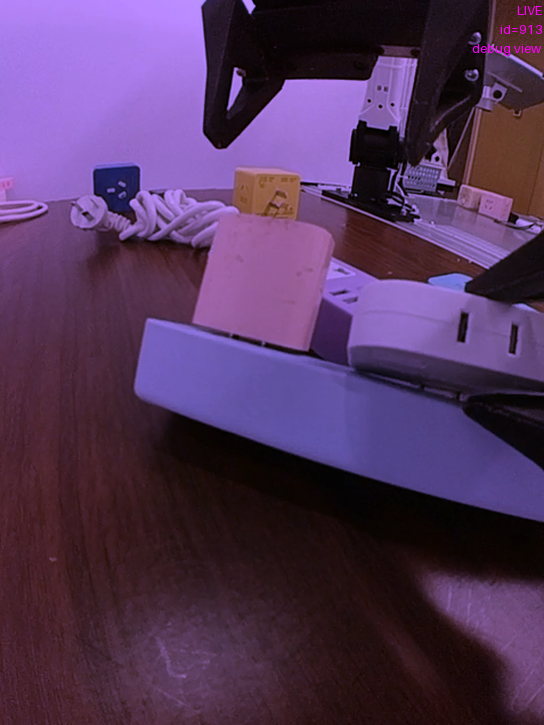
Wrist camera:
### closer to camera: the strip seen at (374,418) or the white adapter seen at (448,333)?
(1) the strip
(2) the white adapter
(2)

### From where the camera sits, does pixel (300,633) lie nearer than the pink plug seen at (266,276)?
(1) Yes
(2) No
(1)

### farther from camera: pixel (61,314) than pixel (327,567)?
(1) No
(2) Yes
(2)

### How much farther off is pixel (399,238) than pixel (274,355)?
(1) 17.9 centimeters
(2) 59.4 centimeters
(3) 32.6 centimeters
(3)

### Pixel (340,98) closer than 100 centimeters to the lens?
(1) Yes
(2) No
(1)

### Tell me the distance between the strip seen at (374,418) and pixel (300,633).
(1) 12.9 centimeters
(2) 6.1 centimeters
(2)

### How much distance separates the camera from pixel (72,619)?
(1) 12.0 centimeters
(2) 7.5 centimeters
(2)

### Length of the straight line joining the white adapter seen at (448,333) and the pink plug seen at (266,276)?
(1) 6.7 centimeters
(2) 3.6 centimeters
(1)

